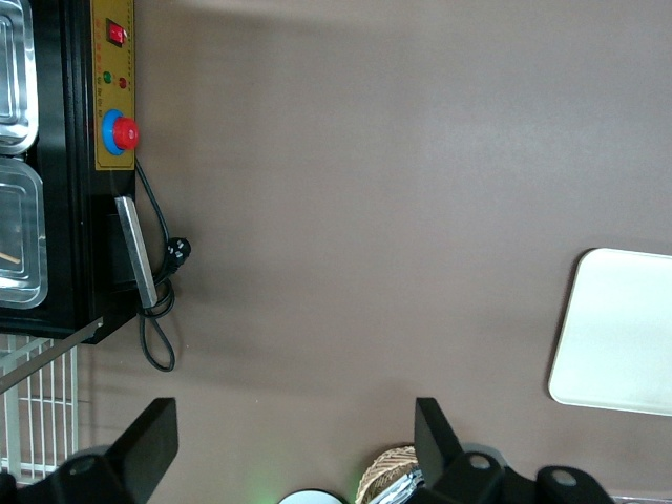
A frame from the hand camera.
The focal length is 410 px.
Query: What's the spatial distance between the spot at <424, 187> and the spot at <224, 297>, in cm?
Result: 34.3 cm
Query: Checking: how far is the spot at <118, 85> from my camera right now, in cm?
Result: 50.1 cm
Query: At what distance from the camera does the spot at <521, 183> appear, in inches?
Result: 22.6 in
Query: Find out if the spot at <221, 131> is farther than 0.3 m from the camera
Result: yes
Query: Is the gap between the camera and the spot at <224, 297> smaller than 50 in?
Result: yes
